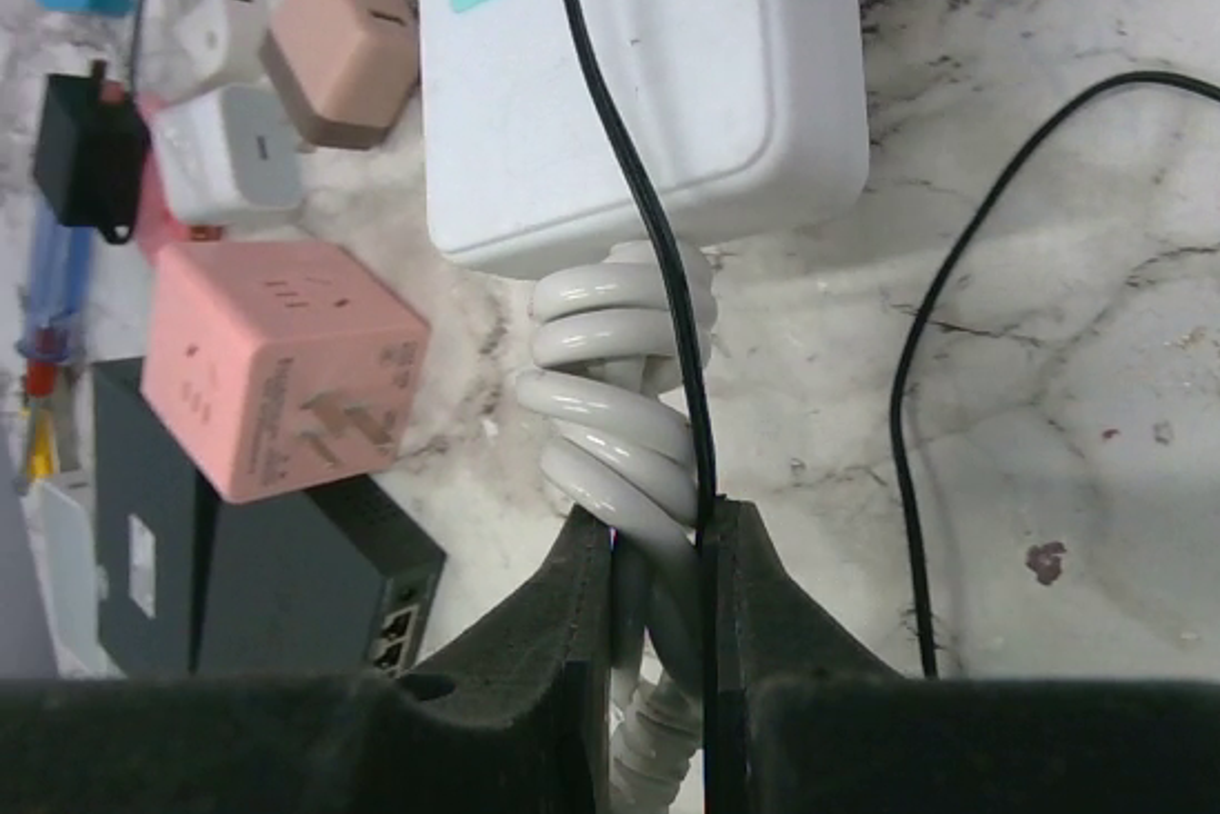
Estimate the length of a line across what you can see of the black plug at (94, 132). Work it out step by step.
Physical size ≈ 6.3 cm
Opposite edges: (79, 226), (105, 68)
Apparent size = √((105 - 79)² + (226 - 68)²) = 160 px
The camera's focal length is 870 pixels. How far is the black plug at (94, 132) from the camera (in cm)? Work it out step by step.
Distance = focal length × physical size / apparent size = 870 × 6.3 / 160 = 34.3 cm
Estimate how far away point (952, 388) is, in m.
0.186
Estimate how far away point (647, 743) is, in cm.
12.4
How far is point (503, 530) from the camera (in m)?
0.281
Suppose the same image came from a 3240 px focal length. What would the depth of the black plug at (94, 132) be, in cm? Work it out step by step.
Distance = focal length × physical size / apparent size = 3240 × 6.3 / 160 = 127.6 cm
